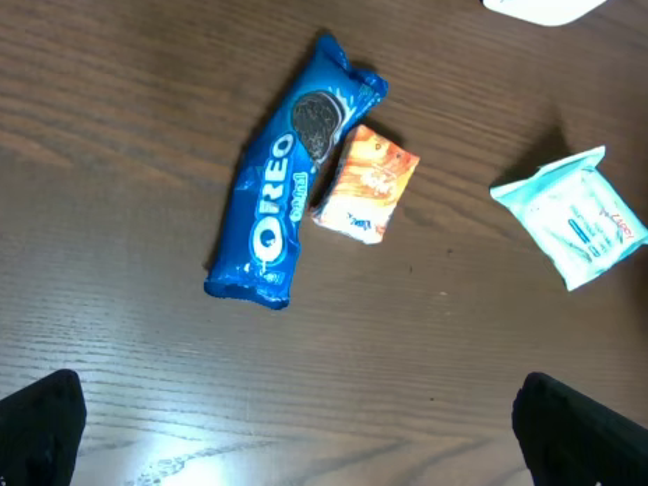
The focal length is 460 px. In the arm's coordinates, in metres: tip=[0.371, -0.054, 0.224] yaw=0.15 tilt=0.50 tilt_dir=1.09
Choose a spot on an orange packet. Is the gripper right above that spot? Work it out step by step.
Orange packet: at (354, 212)
Going straight down, the gripper lands at: (192, 266)
Offset right in the image ≈ 0.108 m
Offset up in the image ≈ 0.038 m
Image right, in the arm's axes = (cos(yaw), sin(yaw)) = (cos(0.15), sin(0.15)) = (0.989, 0.149)
Image up, in the arm's axes = (-sin(yaw), cos(yaw)) = (-0.149, 0.989)
Move = offset right · image right + offset up · image up = 0.108 · (0.989, 0.149) + 0.038 · (-0.149, 0.989) = (0.101, 0.054) m
Target = tip + move = (0.371, -0.054) + (0.101, 0.054) = (0.472, 0.000) m
Length of the move = √(0.101² + 0.054²) = 0.115 m
Lined up (within 0.02 m)? 0.115 ≥ 0.02, so no
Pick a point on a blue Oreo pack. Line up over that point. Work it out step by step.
Blue Oreo pack: at (335, 94)
Going straight down, the gripper lands at: (192, 266)
Offset right in the image ≈ 0.092 m
Offset up in the image ≈ 0.118 m
Image right, in the arm's axes = (cos(yaw), sin(yaw)) = (cos(0.15), sin(0.15)) = (0.989, 0.149)
Image up, in the arm's axes = (-sin(yaw), cos(yaw)) = (-0.149, 0.989)
Move = offset right · image right + offset up · image up = 0.092 · (0.989, 0.149) + 0.118 · (-0.149, 0.989) = (0.073, 0.130) m
Target = tip + move = (0.371, -0.054) + (0.073, 0.130) = (0.444, 0.076) m
Length of the move = √(0.073² + 0.130²) = 0.149 m
Lined up before moving (within 0.02 m)? 0.149 ≥ 0.02, so no
